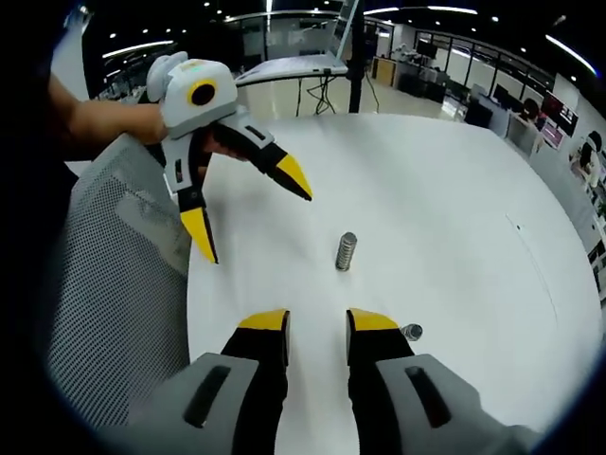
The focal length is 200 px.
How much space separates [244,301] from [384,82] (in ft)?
18.265

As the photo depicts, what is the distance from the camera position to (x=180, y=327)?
0.203m

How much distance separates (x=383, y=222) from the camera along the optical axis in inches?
10.34

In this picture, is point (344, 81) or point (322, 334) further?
point (344, 81)

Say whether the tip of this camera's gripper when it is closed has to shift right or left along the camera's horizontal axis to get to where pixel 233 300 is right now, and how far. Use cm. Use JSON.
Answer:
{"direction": "left", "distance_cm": 8.8}

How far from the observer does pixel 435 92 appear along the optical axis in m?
3.306

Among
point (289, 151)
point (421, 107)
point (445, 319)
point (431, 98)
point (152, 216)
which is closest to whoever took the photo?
point (445, 319)

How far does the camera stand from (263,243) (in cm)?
24.4

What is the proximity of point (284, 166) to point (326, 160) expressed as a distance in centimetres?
18.7

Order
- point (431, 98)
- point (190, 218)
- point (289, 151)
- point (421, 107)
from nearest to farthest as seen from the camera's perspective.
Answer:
point (190, 218), point (289, 151), point (421, 107), point (431, 98)

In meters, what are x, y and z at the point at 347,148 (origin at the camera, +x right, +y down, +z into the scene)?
(0.076, -0.157, 0.385)

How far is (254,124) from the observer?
190 millimetres

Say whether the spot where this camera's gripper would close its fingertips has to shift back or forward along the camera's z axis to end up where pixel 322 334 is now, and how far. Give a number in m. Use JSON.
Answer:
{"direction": "forward", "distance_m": 0.050}

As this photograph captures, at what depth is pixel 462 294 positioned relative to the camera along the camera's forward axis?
0.188 metres

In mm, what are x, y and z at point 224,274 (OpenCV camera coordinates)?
(-101, 58, 216)

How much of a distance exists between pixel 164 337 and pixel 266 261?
171 millimetres

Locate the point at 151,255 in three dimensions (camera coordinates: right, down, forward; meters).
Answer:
(-0.214, 0.041, 0.207)

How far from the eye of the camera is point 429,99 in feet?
11.506

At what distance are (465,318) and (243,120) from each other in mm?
340

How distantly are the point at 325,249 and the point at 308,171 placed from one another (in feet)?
0.516

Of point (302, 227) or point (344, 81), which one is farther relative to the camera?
point (344, 81)

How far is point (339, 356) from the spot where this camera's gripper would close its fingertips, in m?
0.075

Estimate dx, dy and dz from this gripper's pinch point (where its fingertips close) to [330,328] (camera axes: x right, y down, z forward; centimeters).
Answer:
(1.6, 3.9, 5.3)

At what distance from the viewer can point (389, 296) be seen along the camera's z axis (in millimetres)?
197

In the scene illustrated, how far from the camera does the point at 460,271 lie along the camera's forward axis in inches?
8.19

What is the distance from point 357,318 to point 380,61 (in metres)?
5.658

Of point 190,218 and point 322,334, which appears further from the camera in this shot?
point 322,334
